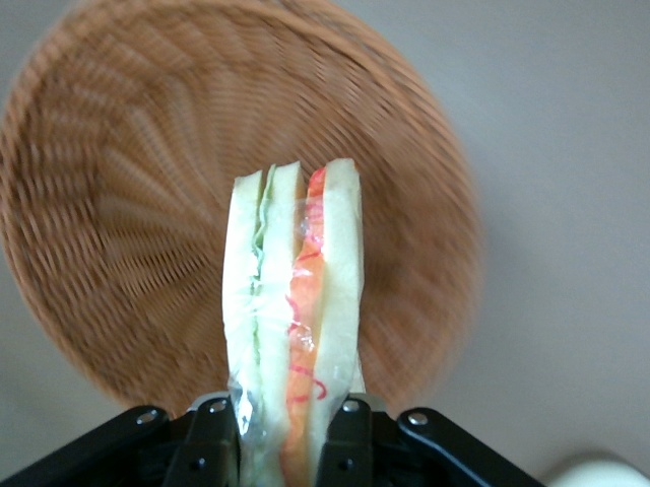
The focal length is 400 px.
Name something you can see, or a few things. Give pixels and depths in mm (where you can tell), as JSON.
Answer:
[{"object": "tray", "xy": [599, 475]}, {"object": "sandwich", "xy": [295, 315], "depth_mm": 114}, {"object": "round reddish-brown wicker basket", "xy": [122, 203], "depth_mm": 277}]

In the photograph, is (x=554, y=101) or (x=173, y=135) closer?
(x=554, y=101)

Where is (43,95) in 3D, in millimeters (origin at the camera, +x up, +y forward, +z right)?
(87, 222, -161)

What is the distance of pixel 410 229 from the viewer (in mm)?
248

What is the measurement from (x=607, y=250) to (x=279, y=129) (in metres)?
0.227

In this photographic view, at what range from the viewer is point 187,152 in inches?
10.36

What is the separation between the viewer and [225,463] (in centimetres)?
8.8

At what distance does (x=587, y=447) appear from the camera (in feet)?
0.998

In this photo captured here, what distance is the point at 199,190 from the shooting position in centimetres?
27.1

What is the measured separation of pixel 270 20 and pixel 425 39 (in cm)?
9.5

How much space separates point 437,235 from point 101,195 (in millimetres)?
230

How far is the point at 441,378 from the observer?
0.303m

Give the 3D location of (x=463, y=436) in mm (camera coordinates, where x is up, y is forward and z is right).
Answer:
(-48, 101, 35)

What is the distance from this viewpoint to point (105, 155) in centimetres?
26.6

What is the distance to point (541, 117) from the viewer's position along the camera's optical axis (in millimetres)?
237

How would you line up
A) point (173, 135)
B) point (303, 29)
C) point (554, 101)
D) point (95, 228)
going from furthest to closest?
point (95, 228) → point (173, 135) → point (554, 101) → point (303, 29)

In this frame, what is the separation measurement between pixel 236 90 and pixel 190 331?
180 mm
